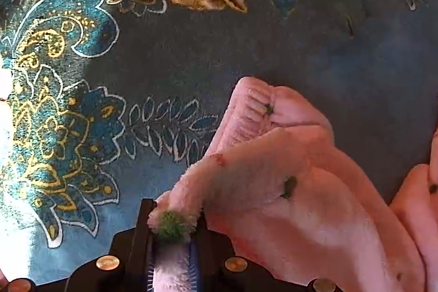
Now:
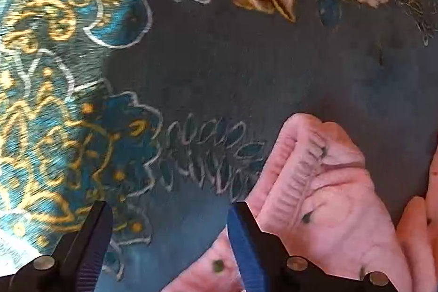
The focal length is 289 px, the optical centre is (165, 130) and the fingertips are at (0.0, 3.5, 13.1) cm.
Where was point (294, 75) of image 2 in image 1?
[247, 56]
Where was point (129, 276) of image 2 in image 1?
[102, 232]
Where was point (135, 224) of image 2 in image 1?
[106, 187]
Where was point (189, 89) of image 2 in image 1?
[148, 79]
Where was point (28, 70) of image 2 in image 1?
[33, 80]
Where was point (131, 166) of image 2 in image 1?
[102, 141]
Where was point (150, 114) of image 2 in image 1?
[117, 101]
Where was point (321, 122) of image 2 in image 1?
[270, 85]
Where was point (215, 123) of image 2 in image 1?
[170, 103]
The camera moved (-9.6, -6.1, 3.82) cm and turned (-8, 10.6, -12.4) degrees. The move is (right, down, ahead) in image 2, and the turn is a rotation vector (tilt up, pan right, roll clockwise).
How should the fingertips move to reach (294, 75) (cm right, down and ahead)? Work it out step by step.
In image 1: (247, 56)
Lens distortion: too large to triangulate
Estimated depth: about 24.2 cm
Right of the camera: about 11.8 cm
Down from the camera: about -5.0 cm
Offset = (right, down, depth) - fingertips = (11.8, -5.0, 24.2) - (0.0, 3.5, 13.1) = (11.8, -8.5, 11.1) cm
If I closed now, would that point be between the fingertips? no
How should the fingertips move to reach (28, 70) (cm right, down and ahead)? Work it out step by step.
In image 1: (33, 80)
Lens distortion: too large to triangulate
Estimated depth: about 20.4 cm
Right of the camera: about -10.7 cm
Down from the camera: about -4.6 cm
Offset = (right, down, depth) - fingertips = (-10.7, -4.6, 20.4) - (0.0, 3.5, 13.1) = (-10.7, -8.1, 7.3) cm
If I closed now, would that point be between the fingertips? no
